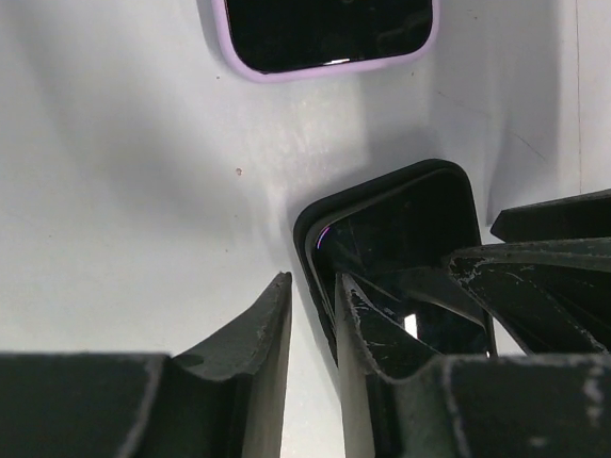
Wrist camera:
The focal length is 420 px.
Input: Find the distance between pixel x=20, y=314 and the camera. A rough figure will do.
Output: 14 cm.
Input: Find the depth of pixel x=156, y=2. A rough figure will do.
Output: 13 cm.
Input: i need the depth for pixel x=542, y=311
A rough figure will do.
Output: 13 cm.
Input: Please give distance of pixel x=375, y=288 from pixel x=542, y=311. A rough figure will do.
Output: 6 cm.
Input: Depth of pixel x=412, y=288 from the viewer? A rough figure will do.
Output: 17 cm.
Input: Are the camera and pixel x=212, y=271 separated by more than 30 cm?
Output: No.
